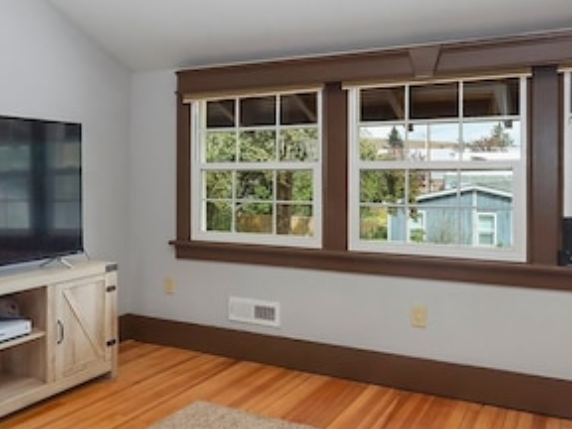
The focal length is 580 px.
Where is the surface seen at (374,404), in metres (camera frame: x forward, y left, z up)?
(3.44, -0.48, -1.07)

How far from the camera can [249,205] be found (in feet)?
13.8

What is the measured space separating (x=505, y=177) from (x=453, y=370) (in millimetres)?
1152

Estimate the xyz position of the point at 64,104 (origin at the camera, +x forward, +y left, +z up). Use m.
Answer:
(3.79, 1.50, 0.75)

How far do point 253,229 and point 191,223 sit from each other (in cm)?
46

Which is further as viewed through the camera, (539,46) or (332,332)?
(332,332)

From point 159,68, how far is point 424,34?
1.92 m

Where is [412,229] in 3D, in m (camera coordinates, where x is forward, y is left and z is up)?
(3.74, -0.77, -0.08)

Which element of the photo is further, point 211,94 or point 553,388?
point 211,94

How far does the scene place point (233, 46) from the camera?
3875 millimetres

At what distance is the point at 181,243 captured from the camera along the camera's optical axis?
4.25m

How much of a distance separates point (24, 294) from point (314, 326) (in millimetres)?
1824

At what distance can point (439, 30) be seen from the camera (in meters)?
3.42

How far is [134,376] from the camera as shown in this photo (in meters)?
3.72

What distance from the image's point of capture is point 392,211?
12.4 feet

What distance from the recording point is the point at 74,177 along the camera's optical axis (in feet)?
11.3

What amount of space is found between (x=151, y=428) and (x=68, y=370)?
26.2 inches

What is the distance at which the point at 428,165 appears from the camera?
3664 mm

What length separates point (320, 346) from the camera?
3.89m

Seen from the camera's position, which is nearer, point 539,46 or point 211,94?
point 539,46

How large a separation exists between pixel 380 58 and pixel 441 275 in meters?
1.35
